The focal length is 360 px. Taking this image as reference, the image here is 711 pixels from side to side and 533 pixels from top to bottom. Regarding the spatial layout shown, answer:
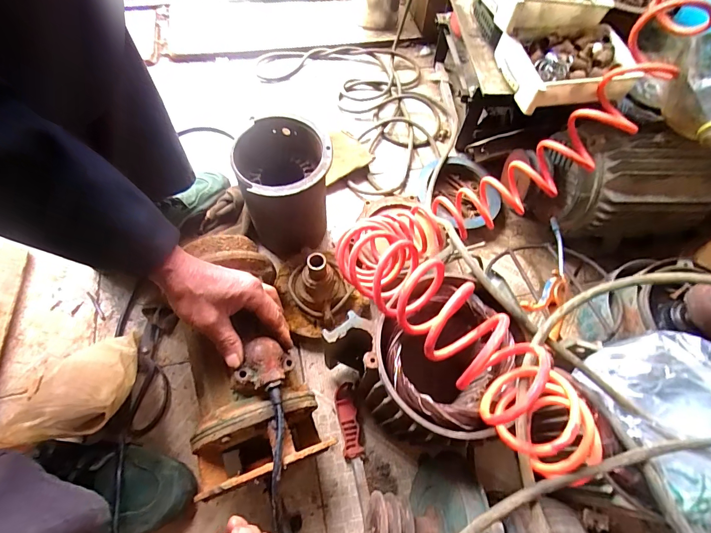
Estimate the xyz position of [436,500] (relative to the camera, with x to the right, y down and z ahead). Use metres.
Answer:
(0.090, 0.260, 0.402)

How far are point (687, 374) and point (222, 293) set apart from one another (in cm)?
47.4

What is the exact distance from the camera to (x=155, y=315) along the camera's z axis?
553 mm

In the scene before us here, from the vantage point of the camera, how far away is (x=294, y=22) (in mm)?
887

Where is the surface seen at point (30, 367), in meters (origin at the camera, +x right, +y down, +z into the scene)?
(-0.476, 0.148, 0.530)

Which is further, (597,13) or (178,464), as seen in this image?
(597,13)

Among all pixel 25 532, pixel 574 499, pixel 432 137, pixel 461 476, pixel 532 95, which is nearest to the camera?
pixel 25 532

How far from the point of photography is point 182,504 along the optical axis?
445mm

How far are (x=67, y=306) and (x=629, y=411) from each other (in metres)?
0.762

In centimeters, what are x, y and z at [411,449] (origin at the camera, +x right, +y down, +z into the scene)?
(7.7, 25.1, 49.6)

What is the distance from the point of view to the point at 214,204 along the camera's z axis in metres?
0.611

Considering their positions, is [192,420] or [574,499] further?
[192,420]

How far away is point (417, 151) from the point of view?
0.737 metres

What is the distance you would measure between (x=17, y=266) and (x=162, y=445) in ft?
1.233

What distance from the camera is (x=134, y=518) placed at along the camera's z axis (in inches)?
16.76

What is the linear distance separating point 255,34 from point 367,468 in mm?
990

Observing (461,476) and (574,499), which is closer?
(461,476)

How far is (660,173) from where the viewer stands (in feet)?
1.725

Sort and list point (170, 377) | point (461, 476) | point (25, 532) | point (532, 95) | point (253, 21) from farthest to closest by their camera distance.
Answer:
1. point (253, 21)
2. point (170, 377)
3. point (532, 95)
4. point (461, 476)
5. point (25, 532)

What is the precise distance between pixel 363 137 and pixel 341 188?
12.5 centimetres

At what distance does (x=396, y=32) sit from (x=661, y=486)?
2.988 ft

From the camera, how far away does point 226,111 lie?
891mm

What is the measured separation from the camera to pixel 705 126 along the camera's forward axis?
1.403 ft
